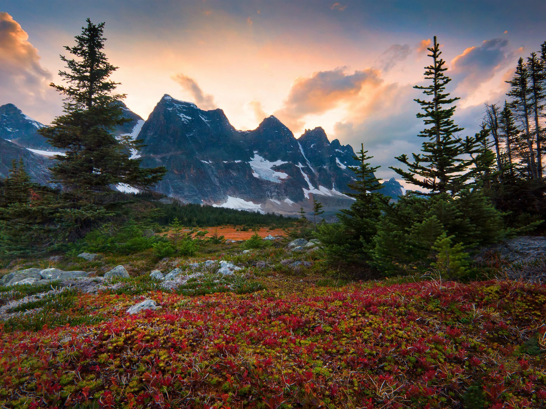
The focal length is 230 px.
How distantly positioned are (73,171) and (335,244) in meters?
20.9

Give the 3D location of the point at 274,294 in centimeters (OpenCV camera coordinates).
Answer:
(7, 298, 755)

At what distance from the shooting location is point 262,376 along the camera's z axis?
10.4 ft

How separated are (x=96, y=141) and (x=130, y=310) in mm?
18742

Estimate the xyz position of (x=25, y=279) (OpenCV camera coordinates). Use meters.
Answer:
(-9.45, 2.88, 9.05)

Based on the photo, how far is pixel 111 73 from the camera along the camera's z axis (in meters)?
21.1

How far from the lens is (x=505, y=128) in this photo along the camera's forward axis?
2671 cm

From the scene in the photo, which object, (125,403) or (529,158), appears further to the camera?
(529,158)

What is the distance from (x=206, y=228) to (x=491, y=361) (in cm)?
7173

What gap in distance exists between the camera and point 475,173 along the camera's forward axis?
916 centimetres

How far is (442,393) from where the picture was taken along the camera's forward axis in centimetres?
289

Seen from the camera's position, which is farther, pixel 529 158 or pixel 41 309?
pixel 529 158

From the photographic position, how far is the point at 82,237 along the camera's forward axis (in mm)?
19184

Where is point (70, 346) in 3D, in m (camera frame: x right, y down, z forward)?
(-3.10, 2.19, 3.62)

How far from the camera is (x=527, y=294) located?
4724 mm

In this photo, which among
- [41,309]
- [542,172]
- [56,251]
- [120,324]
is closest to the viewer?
[120,324]

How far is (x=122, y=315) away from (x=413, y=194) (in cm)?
1051

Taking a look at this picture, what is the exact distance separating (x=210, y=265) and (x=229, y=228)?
66.1 m

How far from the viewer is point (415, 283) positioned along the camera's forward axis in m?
6.44

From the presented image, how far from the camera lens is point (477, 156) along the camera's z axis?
8.45 m

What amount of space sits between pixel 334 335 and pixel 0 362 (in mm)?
4987

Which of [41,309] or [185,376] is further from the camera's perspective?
[41,309]

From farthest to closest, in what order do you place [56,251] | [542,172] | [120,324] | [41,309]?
1. [542,172]
2. [56,251]
3. [41,309]
4. [120,324]
